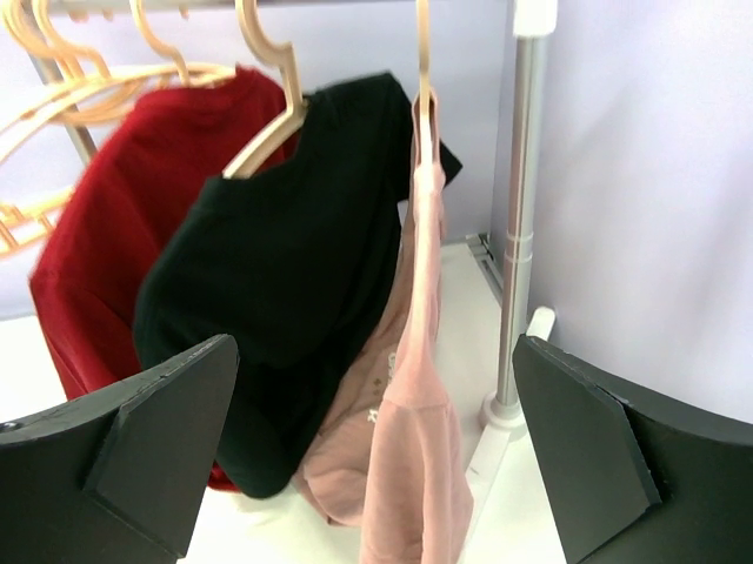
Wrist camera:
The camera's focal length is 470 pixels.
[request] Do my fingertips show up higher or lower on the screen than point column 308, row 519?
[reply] Higher
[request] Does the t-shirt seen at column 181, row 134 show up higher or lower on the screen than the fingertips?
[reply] Higher
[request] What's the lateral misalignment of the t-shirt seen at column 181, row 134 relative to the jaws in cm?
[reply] 16.1 centimetres to the left
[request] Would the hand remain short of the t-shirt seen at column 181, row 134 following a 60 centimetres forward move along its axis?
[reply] No
